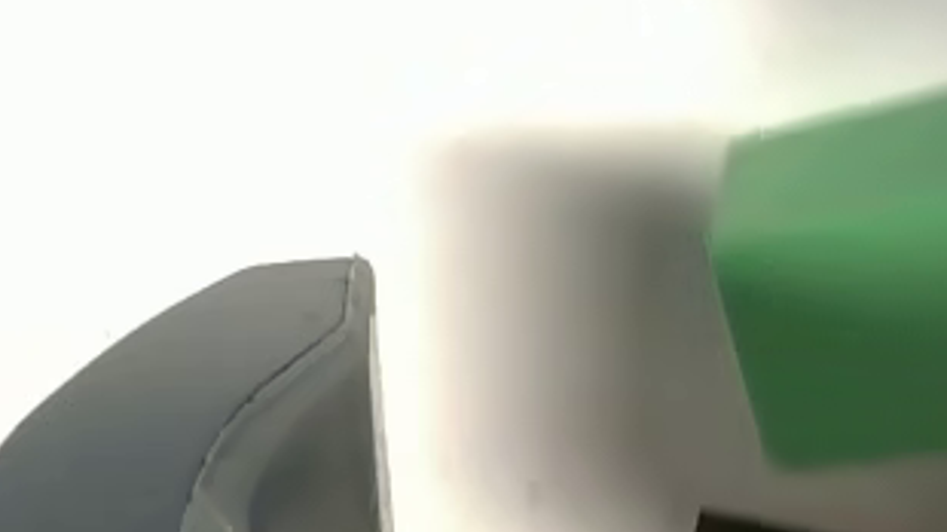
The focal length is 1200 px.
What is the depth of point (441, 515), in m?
0.260
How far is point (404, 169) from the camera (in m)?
0.218
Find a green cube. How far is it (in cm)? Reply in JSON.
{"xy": [869, 240], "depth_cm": 15.6}
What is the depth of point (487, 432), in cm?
24.4
